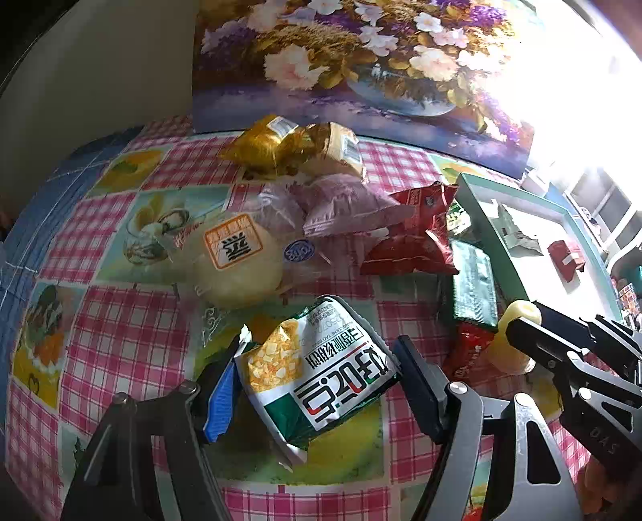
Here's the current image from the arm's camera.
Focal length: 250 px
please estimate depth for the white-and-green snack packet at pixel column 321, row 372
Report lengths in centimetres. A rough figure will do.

10 cm

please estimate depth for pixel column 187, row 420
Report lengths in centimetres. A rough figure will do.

6 cm

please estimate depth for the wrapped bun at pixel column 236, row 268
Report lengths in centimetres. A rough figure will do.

13 cm

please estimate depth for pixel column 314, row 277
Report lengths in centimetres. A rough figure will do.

15 cm

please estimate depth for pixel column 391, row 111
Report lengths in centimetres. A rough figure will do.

29 cm

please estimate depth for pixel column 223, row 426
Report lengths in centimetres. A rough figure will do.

7 cm

